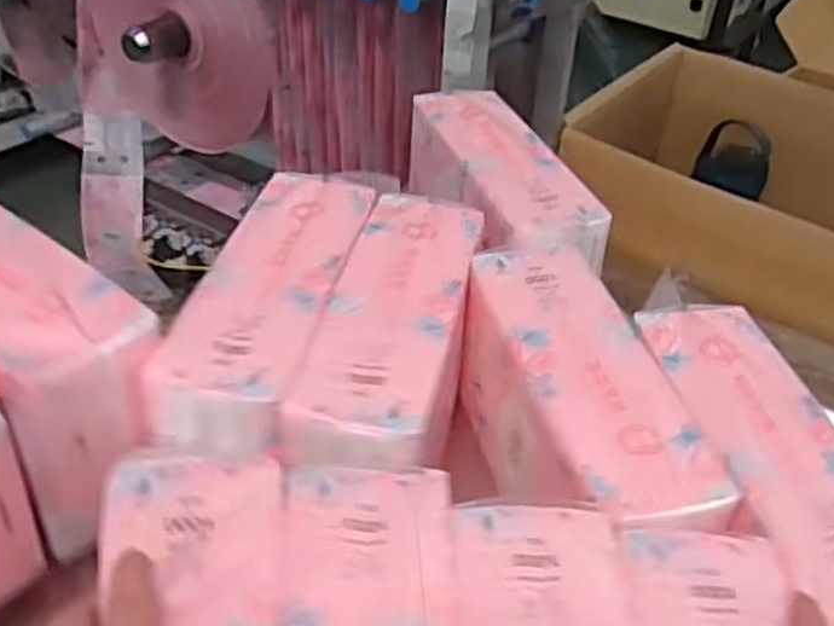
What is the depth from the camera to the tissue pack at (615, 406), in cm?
61.3
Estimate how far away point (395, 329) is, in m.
0.608
